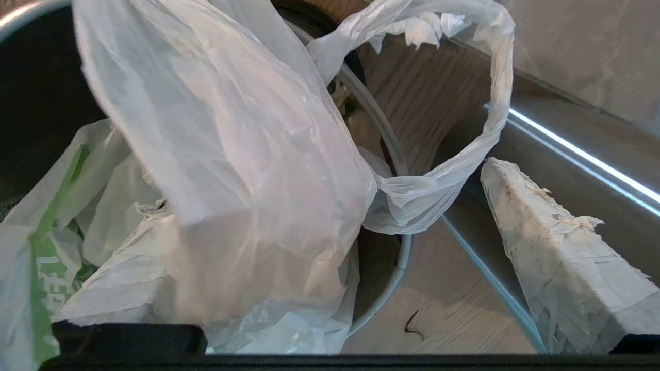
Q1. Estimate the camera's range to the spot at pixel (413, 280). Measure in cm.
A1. 56.2

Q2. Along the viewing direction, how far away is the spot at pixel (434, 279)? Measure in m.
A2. 0.564

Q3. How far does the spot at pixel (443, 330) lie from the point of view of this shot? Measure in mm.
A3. 603

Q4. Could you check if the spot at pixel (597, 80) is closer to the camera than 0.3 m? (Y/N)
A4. N.

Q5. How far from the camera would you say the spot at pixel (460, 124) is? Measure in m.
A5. 0.455

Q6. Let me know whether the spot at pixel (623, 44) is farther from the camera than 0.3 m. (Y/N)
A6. Y.

